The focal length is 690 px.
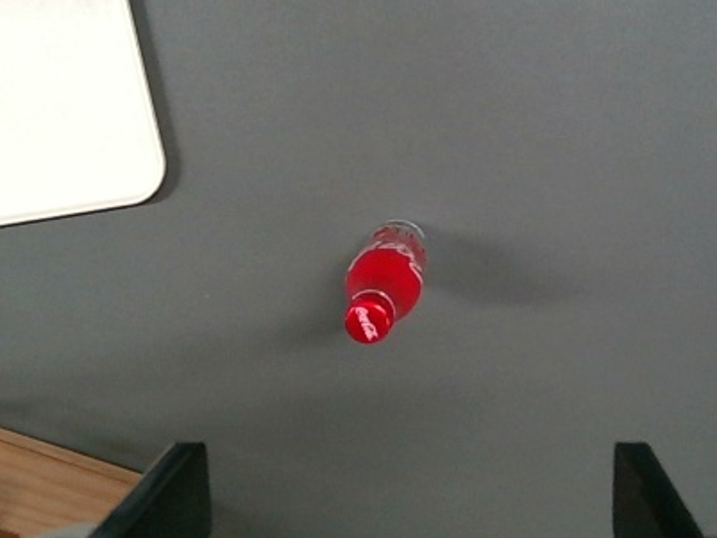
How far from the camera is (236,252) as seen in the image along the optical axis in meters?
0.614

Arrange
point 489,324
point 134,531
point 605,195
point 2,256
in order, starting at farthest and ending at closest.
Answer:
point 2,256, point 489,324, point 605,195, point 134,531

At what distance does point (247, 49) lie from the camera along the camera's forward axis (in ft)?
1.862

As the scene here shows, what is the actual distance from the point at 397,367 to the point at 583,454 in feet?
0.620

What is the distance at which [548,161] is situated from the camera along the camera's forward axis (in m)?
0.558

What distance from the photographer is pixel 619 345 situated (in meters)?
0.590

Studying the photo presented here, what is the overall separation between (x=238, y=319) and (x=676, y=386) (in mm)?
394

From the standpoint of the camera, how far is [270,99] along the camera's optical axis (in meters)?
0.576

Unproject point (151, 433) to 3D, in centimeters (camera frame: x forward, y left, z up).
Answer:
(67.0, 18.7, -15.0)

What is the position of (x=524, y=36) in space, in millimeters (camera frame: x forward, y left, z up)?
(535, -134, 188)

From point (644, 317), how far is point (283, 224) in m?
0.324

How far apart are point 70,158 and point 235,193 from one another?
0.142m

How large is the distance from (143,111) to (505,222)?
31.6cm

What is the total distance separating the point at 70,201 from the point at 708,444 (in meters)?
0.604

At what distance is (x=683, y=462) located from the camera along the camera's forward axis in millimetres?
610

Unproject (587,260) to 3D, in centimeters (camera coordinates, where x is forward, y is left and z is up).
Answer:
(57.5, -19.6, 0.7)

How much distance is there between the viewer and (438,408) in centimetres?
62.7

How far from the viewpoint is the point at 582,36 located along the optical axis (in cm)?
52.9

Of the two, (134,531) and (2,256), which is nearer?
(134,531)

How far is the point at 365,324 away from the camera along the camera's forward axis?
0.410 meters

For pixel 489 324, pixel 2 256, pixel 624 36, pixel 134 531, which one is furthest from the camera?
pixel 2 256

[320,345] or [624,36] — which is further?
[320,345]
